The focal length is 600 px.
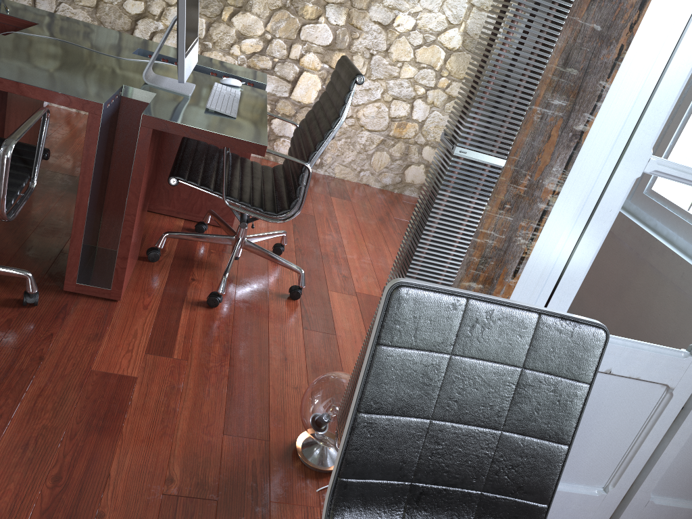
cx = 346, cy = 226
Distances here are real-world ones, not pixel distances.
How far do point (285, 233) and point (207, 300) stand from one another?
2.12 feet

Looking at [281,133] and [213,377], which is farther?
[281,133]

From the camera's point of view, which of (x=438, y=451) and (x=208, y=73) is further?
(x=208, y=73)

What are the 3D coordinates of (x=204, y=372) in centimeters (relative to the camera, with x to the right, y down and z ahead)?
(-48, 50, 203)

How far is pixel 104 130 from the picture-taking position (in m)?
2.05

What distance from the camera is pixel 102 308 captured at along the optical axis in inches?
85.8

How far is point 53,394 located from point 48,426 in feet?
0.41

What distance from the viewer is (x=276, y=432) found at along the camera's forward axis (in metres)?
1.88

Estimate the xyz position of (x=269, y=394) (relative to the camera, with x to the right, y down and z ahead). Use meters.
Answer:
(-0.26, 0.57, 2.03)

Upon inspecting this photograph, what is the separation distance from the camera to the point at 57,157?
3236 mm

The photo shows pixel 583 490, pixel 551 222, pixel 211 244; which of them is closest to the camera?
pixel 551 222

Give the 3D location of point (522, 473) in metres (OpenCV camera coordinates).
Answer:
(0.32, 0.45, 1.10)

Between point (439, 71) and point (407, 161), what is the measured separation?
0.68 m

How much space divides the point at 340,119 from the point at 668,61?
4.14ft

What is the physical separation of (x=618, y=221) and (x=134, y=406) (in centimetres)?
144

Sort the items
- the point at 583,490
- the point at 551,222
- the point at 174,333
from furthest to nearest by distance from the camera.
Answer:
1. the point at 174,333
2. the point at 583,490
3. the point at 551,222

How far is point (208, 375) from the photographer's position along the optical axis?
2.03 meters

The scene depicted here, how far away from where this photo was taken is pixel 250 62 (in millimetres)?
3974

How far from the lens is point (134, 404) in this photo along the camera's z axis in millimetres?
1809

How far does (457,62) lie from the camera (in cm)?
414

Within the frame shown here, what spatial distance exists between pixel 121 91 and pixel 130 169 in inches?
12.1

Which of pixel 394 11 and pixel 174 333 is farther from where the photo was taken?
pixel 394 11

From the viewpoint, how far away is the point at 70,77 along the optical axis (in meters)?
2.08
